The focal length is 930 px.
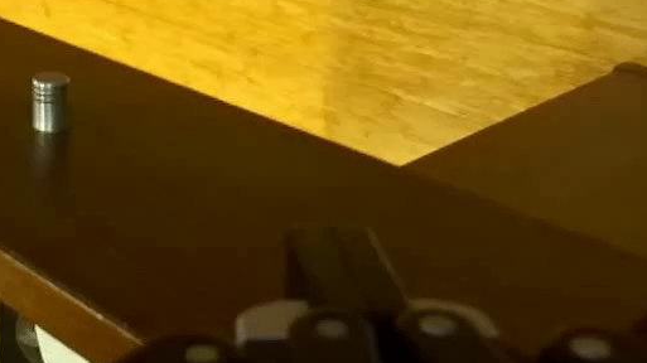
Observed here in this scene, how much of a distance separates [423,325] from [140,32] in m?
1.555

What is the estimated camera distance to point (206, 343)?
0.120 m

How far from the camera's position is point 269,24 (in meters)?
1.433

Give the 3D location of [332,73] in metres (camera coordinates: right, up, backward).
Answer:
(0.010, 0.159, -1.383)

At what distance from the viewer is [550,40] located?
3.840 feet

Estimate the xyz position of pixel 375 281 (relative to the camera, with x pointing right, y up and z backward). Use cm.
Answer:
(0.8, -1.5, -14.6)

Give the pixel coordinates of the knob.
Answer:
[49,105]

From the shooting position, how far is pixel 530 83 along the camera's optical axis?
1201 mm

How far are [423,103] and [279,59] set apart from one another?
10.04 inches

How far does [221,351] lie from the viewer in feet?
0.391

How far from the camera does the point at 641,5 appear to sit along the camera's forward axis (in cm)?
109.5

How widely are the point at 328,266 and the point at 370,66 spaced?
1202mm

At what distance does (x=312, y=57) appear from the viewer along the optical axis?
55.00 inches

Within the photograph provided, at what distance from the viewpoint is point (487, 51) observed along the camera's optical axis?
1.222 meters
